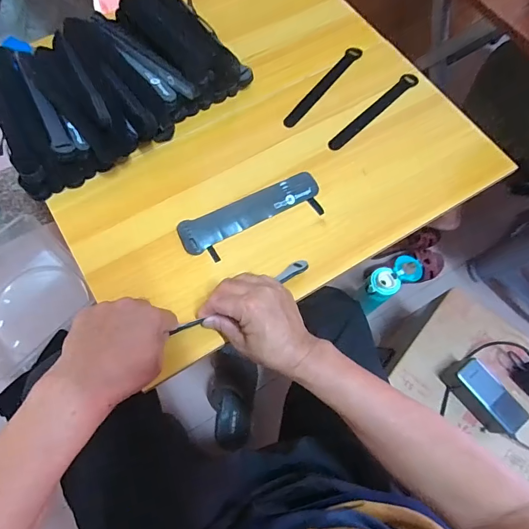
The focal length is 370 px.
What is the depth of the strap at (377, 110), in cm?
56.2
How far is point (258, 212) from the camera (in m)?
0.488
